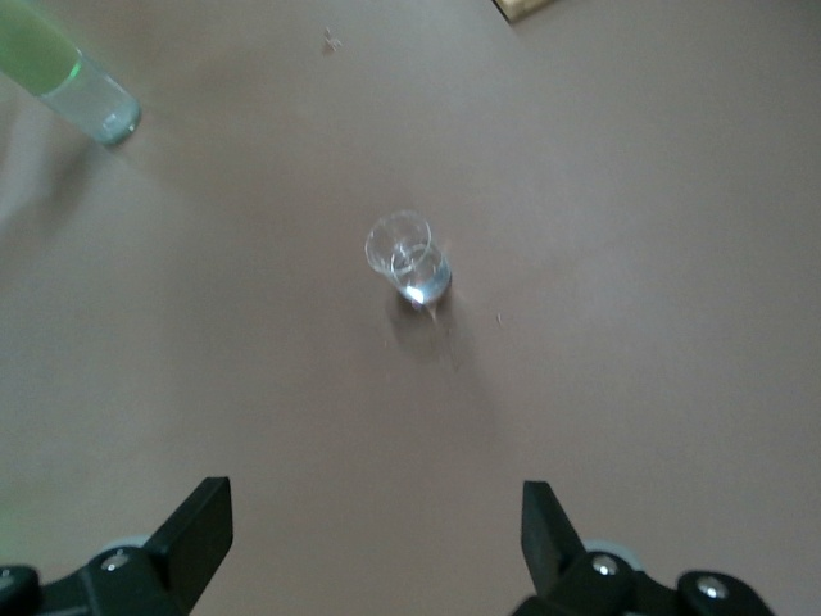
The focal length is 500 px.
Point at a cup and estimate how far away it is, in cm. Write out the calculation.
Position in the image: (403, 250)
Edges: (389, 278), (432, 236)
Span in pixels = √((432 - 389)² + (278 - 236)²) = 60 px
Physical span ≈ 5.1 cm
Depth = focal length × physical span / span in pixels = 500 × 5.1 / 60 = 42.5 cm
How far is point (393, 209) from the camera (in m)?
0.430
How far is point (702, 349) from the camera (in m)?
0.310
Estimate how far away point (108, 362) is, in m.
0.479
